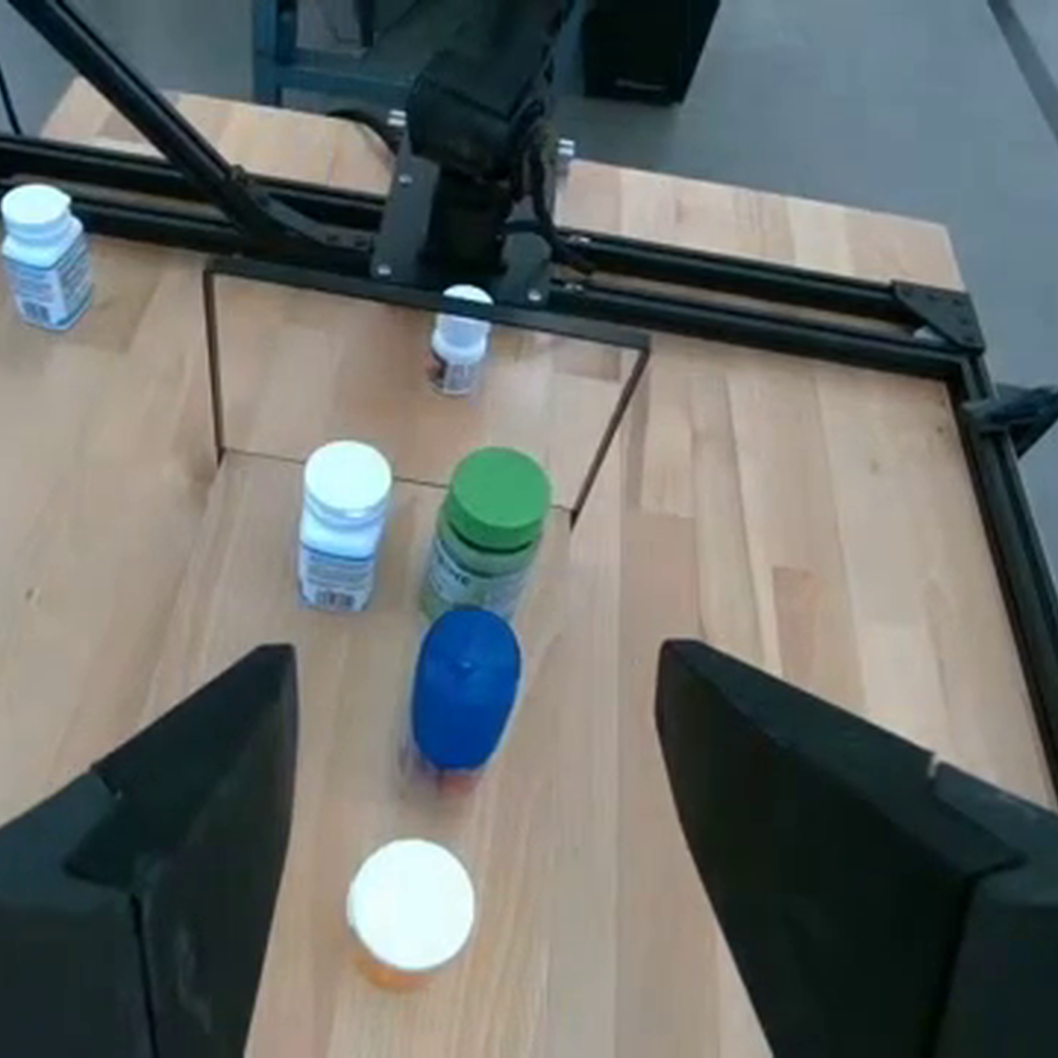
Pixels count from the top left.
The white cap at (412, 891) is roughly 4.5 centimetres across.
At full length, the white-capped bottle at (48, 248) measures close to 8.8 centimetres.
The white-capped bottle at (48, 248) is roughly 5.0 centimetres across.
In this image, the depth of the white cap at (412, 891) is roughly 34.6 centimetres.
